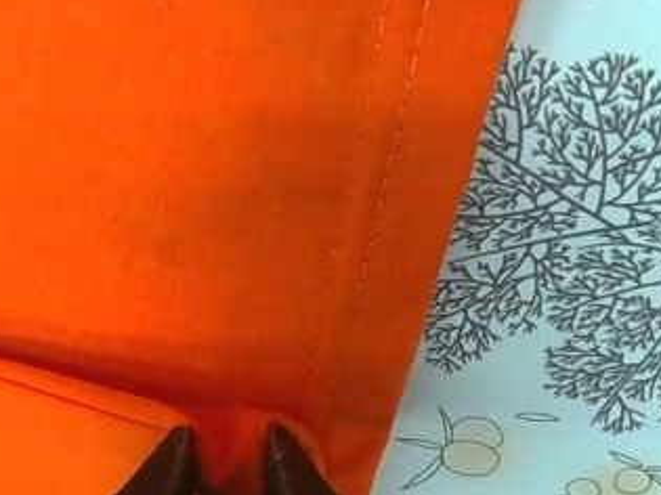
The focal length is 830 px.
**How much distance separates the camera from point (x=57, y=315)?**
It's 159mm away.

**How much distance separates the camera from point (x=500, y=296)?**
It's 147mm away.

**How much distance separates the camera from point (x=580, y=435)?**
It's 157mm away.

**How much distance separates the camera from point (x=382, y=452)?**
It's 160mm away.

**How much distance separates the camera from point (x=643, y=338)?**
It's 147mm away.

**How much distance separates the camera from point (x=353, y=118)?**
It's 135mm away.

